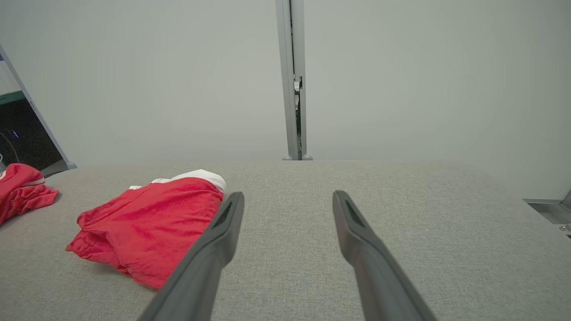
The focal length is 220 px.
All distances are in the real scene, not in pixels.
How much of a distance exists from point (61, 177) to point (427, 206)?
784 mm

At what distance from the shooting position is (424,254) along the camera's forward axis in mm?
253

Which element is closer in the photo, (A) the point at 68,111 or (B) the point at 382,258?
(B) the point at 382,258

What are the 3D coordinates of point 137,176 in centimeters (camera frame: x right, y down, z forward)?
(-32.0, -0.4, 47.6)

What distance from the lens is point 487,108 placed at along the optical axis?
2.068ft

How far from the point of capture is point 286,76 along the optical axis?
0.664m

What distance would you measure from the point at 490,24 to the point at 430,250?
65.2cm

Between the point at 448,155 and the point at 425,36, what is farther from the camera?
the point at 448,155

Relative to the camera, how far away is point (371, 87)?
2.134ft

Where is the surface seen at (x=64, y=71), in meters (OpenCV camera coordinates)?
(-0.756, -0.369, 0.725)

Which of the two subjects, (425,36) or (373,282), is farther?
(425,36)

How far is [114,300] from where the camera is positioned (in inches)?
9.19

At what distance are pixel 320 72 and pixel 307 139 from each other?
0.714 ft

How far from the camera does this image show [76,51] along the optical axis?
685 millimetres

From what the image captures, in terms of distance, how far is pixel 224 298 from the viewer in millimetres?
227

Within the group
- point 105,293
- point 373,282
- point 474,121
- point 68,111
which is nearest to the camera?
point 373,282

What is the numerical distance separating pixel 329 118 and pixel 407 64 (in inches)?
10.08

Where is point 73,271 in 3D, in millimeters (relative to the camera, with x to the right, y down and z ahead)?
(-266, 117, 267)

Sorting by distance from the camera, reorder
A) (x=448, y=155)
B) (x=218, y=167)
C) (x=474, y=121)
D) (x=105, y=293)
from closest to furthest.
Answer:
(x=105, y=293) < (x=218, y=167) < (x=474, y=121) < (x=448, y=155)

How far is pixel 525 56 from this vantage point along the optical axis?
1.796ft

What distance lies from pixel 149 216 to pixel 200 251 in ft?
0.866

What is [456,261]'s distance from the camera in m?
0.244

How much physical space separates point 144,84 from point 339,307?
0.847 m
